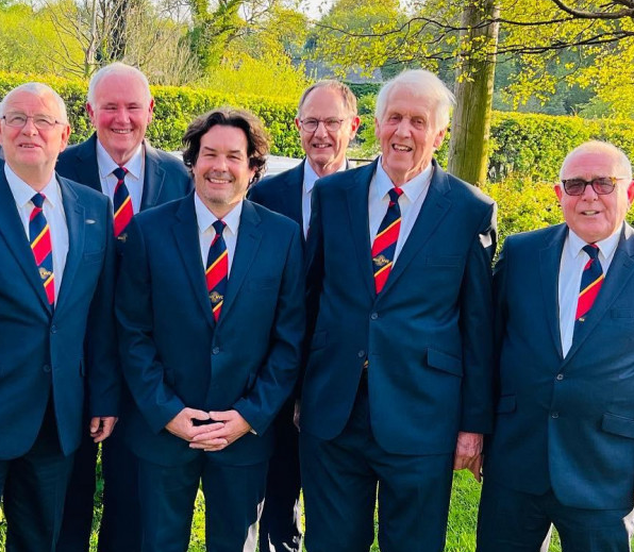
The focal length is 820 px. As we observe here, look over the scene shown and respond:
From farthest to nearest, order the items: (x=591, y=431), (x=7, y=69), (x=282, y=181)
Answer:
(x=7, y=69) → (x=282, y=181) → (x=591, y=431)

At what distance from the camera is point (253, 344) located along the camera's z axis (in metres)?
3.23

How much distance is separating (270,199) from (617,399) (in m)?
1.90

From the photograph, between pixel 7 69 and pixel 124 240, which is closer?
pixel 124 240

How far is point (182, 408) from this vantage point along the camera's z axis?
3142mm

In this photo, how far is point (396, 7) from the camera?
7.63 m

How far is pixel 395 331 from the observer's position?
3.17 meters

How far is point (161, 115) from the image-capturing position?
1836 cm

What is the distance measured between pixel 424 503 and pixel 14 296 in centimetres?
177

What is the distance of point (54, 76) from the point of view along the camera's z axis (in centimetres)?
2042

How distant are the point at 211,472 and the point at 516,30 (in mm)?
5145

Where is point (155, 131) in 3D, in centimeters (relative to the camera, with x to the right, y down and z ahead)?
(-351, -313, 1777)

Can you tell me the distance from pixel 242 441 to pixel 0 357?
99 centimetres

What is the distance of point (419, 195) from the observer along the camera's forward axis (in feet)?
10.9

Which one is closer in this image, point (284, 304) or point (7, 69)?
point (284, 304)

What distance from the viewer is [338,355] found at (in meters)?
3.27

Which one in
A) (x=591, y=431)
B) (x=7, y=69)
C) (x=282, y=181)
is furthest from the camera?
(x=7, y=69)

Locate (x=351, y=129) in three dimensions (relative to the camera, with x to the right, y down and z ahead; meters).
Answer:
(0.17, -0.75, 4.25)

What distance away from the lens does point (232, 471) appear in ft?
10.6

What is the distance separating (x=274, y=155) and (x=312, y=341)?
16.8 m

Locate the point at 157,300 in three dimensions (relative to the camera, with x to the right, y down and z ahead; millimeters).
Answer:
(-636, 99, 3233)

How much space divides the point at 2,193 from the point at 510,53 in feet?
16.0

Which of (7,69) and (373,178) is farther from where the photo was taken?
(7,69)
